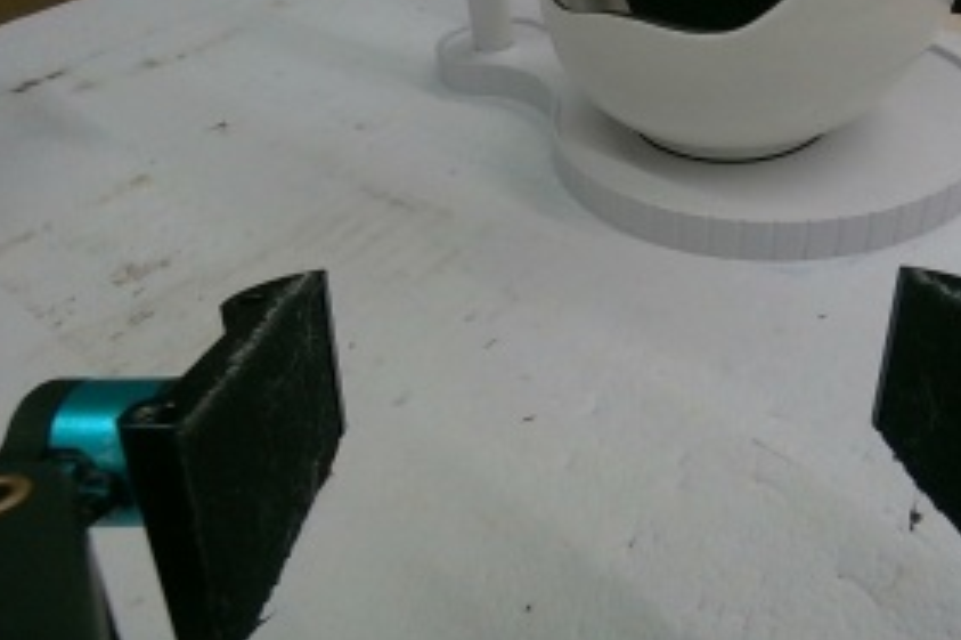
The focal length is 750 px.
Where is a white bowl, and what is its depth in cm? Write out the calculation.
Pixel: (730, 94)
Edge pixels: (559, 53), (921, 53)
Size in pixels = 921 - 559 = 362 px
Physical size ≈ 11.2 cm
Depth = focal length × physical size / size in pixels = 750 × 11.2 / 362 = 23.2 cm
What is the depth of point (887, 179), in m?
0.243
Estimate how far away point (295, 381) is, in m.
0.099
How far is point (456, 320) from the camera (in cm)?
23.5
